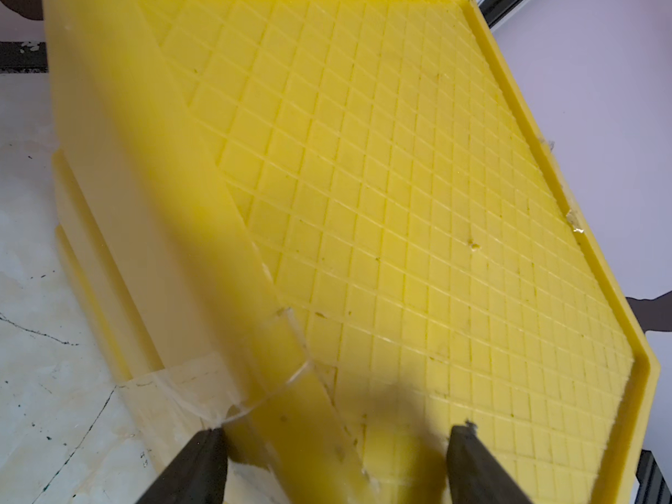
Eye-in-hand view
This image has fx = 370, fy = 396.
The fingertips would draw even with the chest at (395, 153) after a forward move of 58 millimetres.
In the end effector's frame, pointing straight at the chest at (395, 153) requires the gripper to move up.
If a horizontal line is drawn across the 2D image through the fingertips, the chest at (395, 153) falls above it.
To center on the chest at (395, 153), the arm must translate right.
